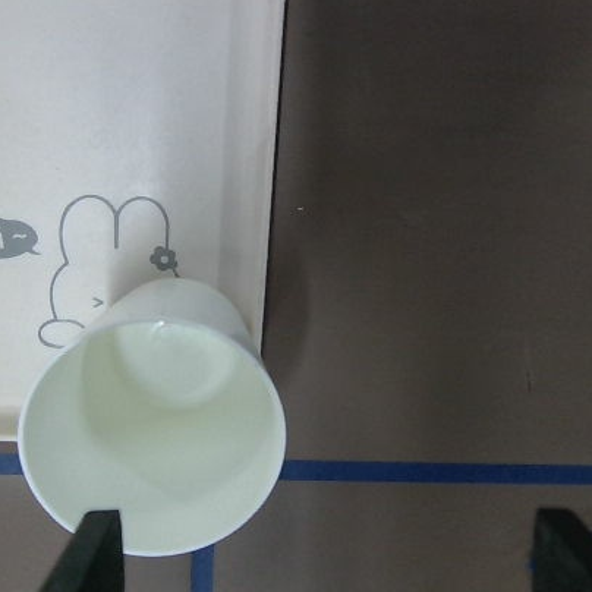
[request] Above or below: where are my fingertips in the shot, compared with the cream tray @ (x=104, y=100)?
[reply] Below
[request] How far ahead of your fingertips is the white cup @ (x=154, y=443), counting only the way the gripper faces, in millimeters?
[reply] 97
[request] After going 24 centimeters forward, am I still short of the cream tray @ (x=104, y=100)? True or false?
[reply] False
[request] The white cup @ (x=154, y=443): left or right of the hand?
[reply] left
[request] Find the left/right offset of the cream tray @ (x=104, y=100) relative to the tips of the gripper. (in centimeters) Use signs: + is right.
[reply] -7.9
